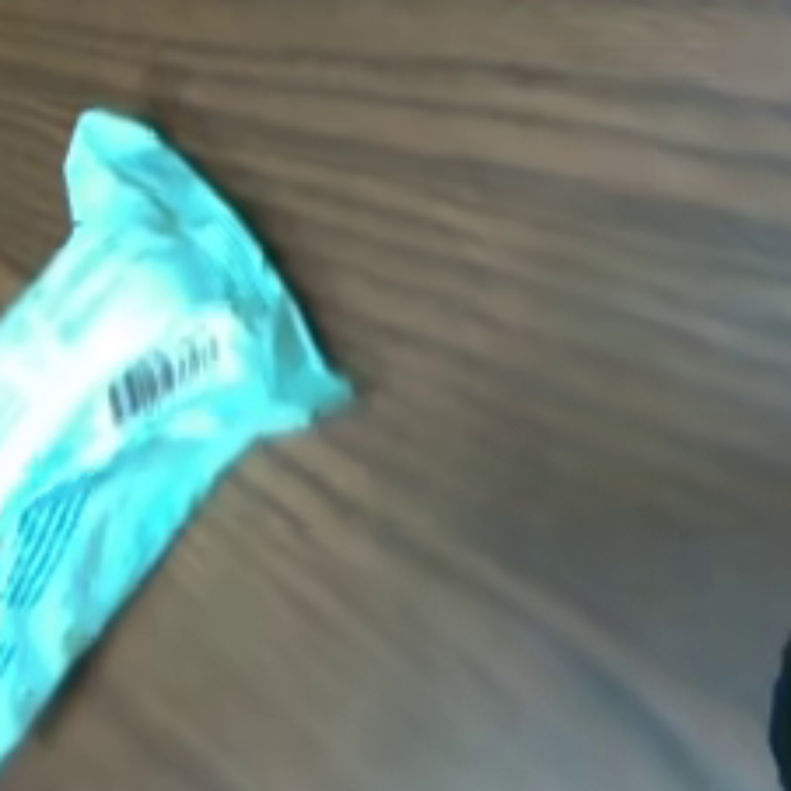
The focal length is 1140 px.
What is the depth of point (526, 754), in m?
0.189
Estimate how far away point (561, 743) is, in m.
0.185
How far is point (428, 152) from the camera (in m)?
0.203
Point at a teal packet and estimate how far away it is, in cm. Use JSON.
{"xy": [19, 505], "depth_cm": 22.4}
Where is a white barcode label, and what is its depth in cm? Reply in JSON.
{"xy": [159, 379], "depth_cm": 20.3}
